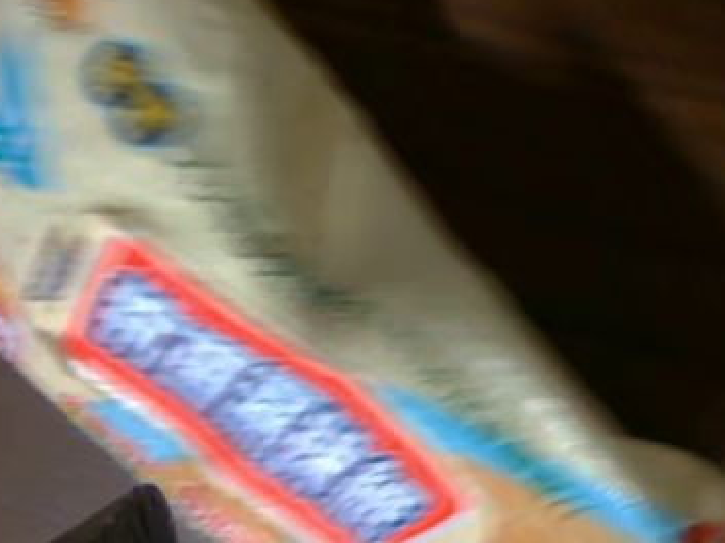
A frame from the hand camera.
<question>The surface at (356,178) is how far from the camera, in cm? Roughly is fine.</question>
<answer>13 cm</answer>
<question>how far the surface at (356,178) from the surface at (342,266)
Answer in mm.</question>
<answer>17 mm</answer>
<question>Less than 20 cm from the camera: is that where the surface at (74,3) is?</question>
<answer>yes</answer>
